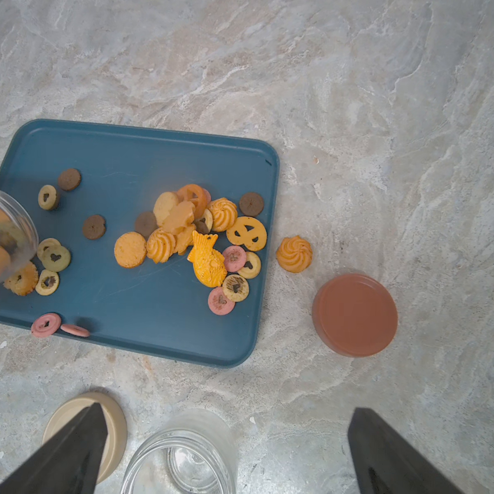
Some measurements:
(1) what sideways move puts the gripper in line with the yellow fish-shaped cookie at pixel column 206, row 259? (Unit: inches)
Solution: Maybe 0.9in to the left.
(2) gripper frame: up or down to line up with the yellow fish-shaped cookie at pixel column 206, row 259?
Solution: Go down.
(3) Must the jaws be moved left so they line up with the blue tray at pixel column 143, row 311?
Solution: yes
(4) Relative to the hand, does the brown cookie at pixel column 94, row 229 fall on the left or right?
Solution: Looks like left.
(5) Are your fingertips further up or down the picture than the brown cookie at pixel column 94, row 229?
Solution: In the picture, the fingertips appear further down.
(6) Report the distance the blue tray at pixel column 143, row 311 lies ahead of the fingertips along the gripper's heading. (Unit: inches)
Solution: Estimated 8.0in.
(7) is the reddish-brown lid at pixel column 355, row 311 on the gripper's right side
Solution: yes
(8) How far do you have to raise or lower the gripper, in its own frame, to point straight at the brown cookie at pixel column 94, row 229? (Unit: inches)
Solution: The up/down move of the end effector in its own frame that lines it up with the brown cookie at pixel column 94, row 229 is 1.4in down.
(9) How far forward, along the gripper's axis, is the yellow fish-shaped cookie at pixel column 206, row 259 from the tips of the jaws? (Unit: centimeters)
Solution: 21.5cm along the approach axis.
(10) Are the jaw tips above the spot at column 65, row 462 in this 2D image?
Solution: Yes.
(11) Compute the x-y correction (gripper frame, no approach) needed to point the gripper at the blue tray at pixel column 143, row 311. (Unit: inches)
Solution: To line the gripper up with the blue tray at pixel column 143, row 311 in its own frame, it should move 3.9in to the left and 4.2in down.
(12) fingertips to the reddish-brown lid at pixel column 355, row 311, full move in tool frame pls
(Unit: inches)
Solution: Move the gripper 5.3in to the right, 3.4in down and 7.0in forward.
